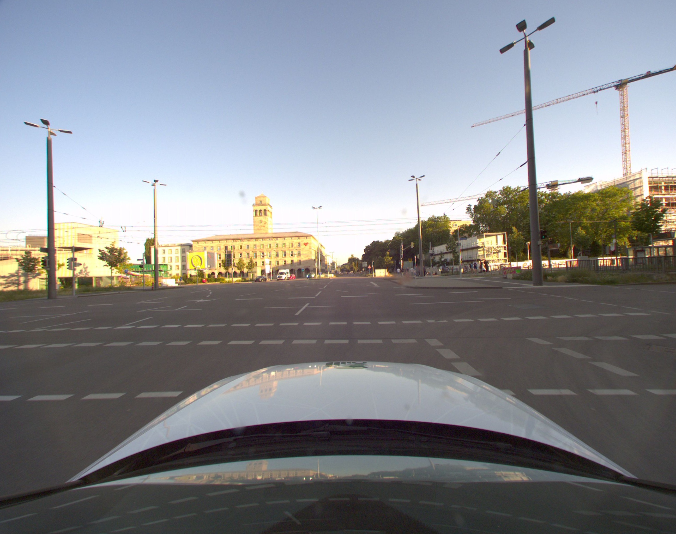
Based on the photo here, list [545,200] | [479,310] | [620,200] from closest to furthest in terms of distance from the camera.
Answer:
[479,310] < [620,200] < [545,200]

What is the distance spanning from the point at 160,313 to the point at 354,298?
8287 mm

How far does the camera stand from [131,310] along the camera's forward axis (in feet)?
36.7

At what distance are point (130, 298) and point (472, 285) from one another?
23535 mm

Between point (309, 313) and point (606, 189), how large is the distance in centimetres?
8056

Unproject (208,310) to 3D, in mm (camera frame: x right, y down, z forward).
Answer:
(-5377, 1794, 10114)

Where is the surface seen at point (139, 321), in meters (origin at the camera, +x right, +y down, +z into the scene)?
(-6.81, 1.85, 8.49)

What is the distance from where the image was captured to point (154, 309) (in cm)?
1137

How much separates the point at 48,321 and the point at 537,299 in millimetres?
18551

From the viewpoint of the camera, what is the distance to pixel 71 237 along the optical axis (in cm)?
5063

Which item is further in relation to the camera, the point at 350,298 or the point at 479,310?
the point at 350,298

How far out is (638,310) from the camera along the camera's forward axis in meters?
7.47

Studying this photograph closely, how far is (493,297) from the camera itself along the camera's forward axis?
11.1 meters

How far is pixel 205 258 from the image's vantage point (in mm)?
66789

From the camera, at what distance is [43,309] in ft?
45.6

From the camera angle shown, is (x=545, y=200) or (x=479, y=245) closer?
(x=479, y=245)

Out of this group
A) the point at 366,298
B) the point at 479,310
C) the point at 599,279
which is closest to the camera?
the point at 479,310

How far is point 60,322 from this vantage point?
8954 millimetres

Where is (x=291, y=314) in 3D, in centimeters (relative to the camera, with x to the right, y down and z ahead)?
(-176, 167, 873)

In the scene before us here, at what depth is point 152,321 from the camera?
841 cm

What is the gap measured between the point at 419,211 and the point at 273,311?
1274 inches

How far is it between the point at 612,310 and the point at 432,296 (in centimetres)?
599

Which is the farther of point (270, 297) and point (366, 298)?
point (270, 297)
